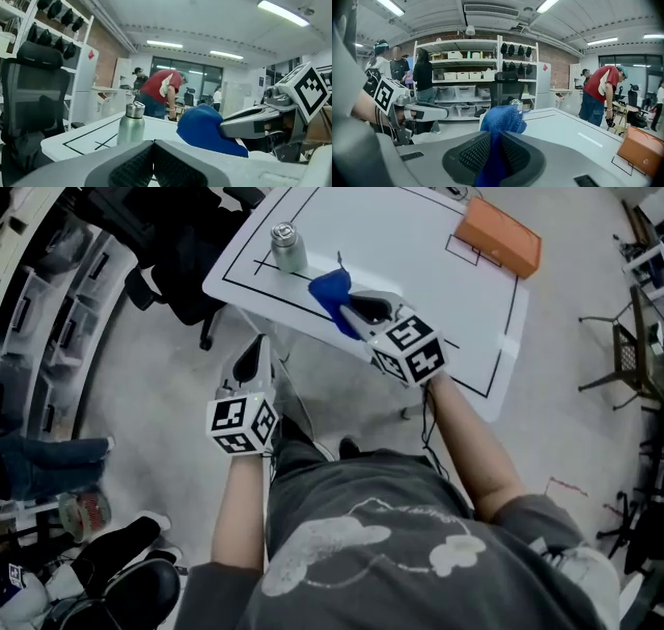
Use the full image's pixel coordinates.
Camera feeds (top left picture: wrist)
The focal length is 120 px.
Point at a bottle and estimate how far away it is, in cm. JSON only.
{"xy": [132, 124], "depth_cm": 31.5}
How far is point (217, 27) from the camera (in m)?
2.954
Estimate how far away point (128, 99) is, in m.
4.443
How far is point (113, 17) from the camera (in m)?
3.508
